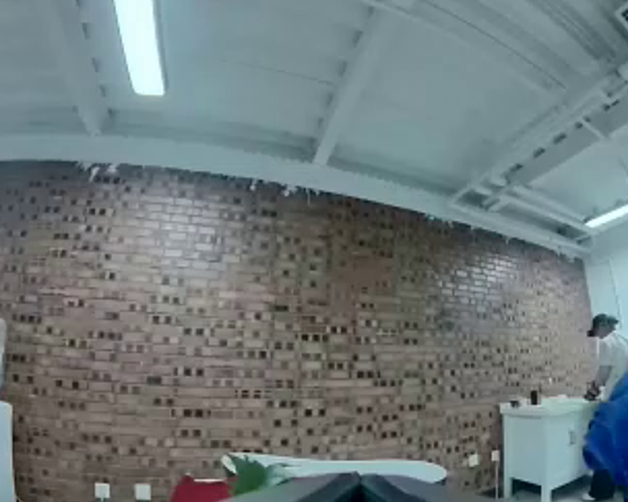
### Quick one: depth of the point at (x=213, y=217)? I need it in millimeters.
2474 mm.

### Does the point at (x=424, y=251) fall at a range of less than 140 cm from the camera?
No

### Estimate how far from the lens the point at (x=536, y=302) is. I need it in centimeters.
Approximately 306.9 cm.

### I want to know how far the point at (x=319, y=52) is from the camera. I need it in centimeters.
Depth: 215.3 cm.

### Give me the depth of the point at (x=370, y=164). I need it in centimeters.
It's 322.5 cm away.

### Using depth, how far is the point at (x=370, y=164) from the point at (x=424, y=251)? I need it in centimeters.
The distance is about 106.1 cm.

